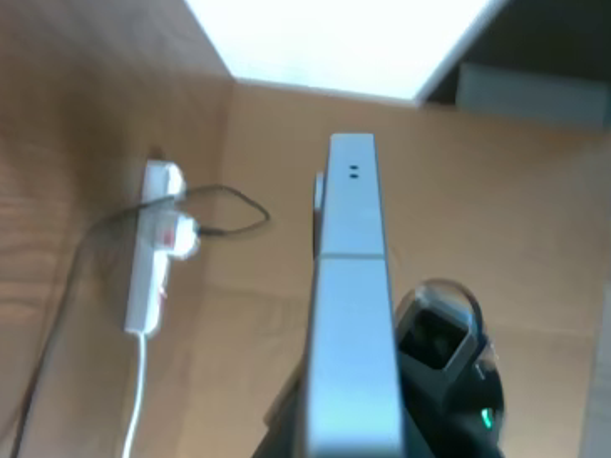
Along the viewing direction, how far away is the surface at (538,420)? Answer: 105.5cm
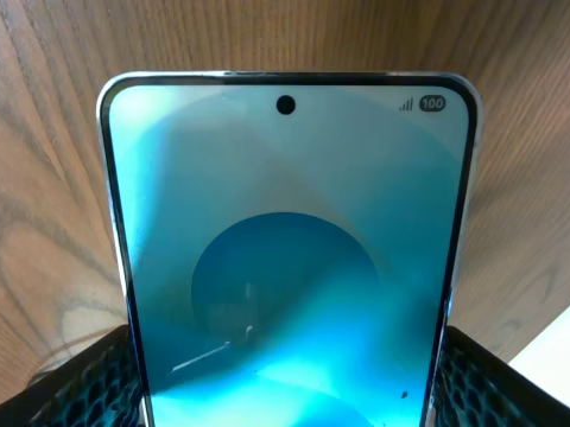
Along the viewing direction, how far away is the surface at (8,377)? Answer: 34.6cm
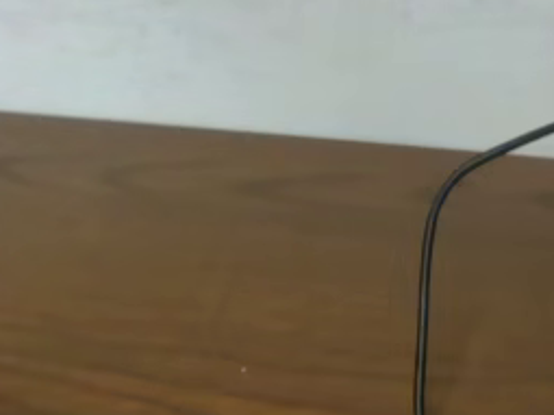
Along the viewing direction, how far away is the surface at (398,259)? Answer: 44.3cm
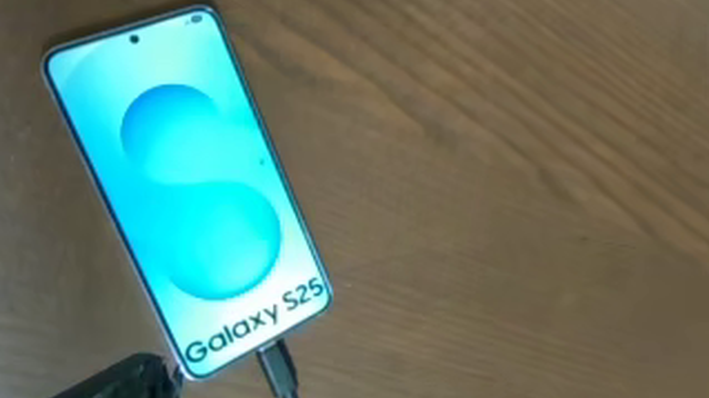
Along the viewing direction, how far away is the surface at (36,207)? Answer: 30.4cm
